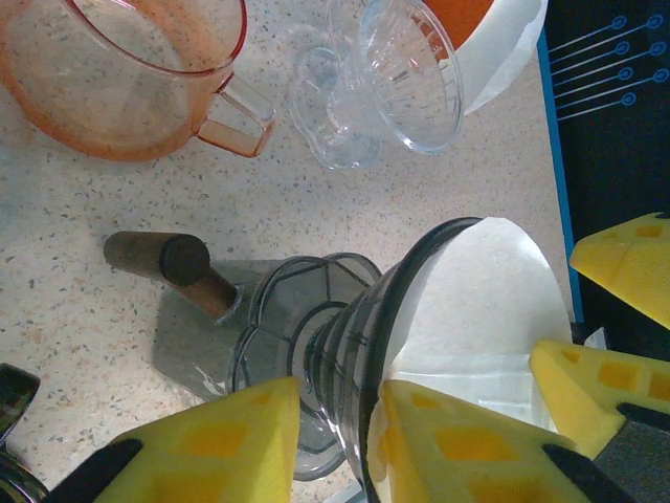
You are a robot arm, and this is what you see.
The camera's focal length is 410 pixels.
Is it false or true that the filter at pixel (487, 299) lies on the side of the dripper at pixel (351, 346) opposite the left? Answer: true
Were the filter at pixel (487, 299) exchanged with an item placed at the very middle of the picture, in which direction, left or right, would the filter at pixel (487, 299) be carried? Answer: left
